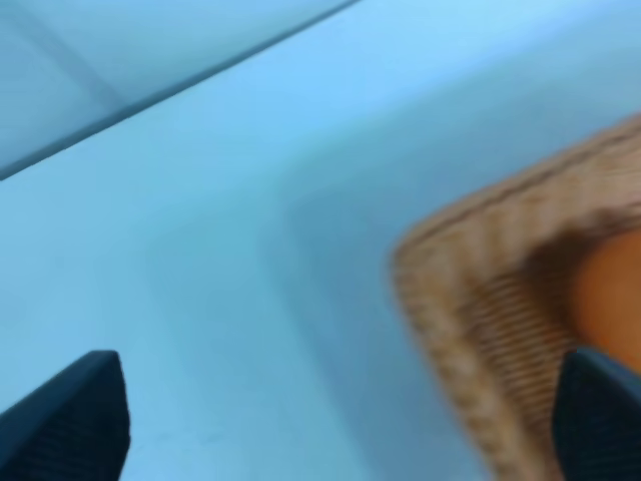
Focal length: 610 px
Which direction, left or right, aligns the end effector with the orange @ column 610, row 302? My answer: right.
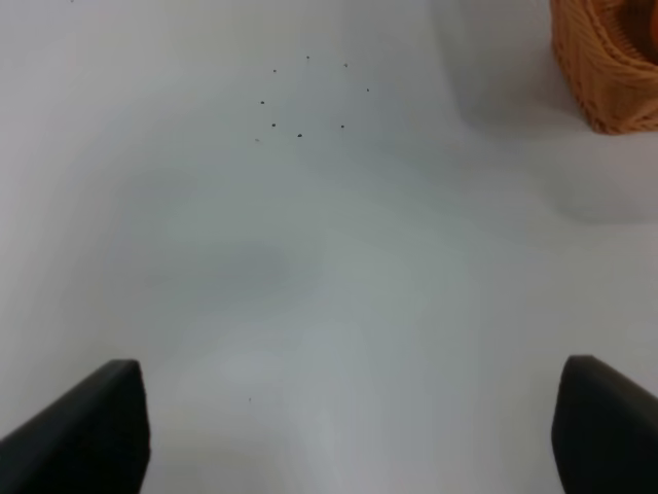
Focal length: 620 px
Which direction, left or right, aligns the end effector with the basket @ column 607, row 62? My answer: right.
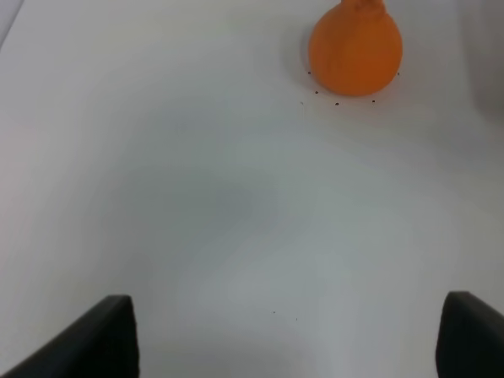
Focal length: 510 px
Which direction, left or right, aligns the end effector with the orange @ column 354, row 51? My answer: right.
